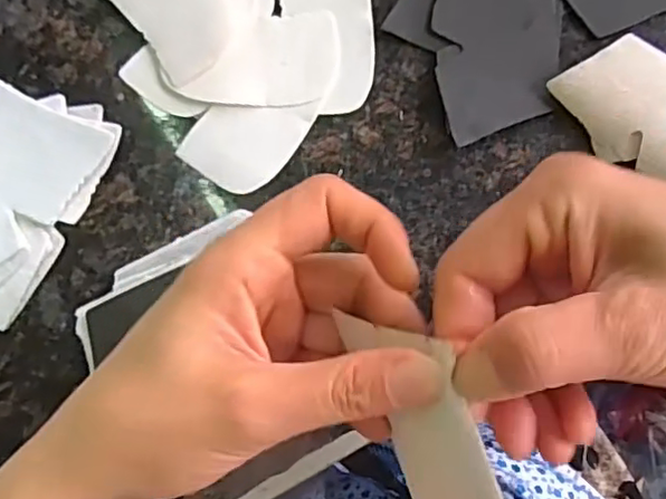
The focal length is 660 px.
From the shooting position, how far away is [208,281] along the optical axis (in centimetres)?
21.2

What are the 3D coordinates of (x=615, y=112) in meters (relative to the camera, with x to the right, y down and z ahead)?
(0.143, -0.069, 0.323)

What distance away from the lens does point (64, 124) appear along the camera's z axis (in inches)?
13.01

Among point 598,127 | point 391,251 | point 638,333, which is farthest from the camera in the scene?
point 598,127

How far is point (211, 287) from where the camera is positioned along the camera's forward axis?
210 mm

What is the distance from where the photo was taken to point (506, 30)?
1.104ft

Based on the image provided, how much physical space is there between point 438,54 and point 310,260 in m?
0.158

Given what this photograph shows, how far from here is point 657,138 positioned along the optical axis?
31.9cm

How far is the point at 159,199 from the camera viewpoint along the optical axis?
1.120ft

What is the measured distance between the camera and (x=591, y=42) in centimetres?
33.7

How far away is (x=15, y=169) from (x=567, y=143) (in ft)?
0.884

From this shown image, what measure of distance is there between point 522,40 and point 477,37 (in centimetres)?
2.3

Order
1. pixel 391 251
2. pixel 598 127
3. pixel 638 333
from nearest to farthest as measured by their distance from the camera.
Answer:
1. pixel 638 333
2. pixel 391 251
3. pixel 598 127

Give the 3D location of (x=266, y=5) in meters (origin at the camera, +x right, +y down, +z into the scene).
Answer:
(-0.031, -0.120, 0.342)

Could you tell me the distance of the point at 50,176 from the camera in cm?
33.1

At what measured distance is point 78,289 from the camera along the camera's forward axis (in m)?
0.341

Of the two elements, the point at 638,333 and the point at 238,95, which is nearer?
the point at 638,333

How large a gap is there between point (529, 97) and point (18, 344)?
281mm

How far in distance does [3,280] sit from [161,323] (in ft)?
0.512

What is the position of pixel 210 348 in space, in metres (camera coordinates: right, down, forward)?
(-0.037, 0.031, 0.208)

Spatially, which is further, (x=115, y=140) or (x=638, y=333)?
(x=115, y=140)

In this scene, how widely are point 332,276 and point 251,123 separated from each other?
0.439 feet

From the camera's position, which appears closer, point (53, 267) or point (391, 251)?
point (391, 251)
